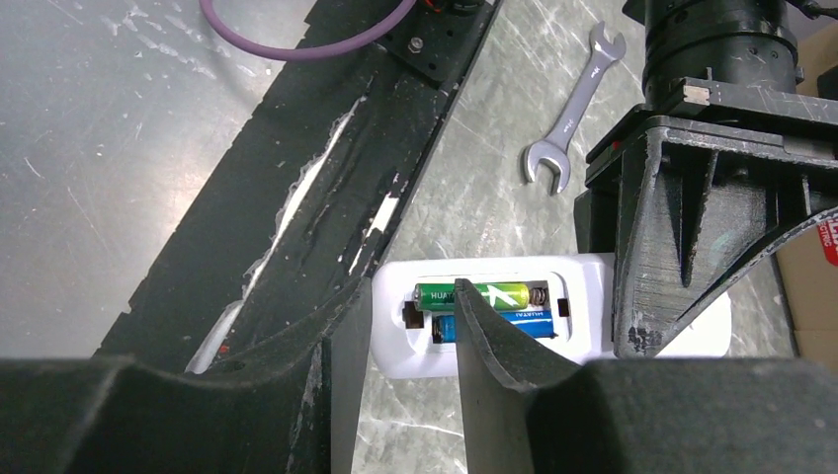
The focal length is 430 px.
1. Horizontal alignment with the green battery at pixel (507,295) requires moving which way, left or right?
A. right
B. left
A.
2. Of the wrench at pixel (545,152) and the blue battery at pixel (534,321), which is nearer to your fingertips?
A. the blue battery
B. the wrench
A.
3. What is the distance between the camera and the green battery at pixel (507,295)?
A. 15.7cm
B. 33.0cm
C. 3.5cm
D. 7.4cm
A.
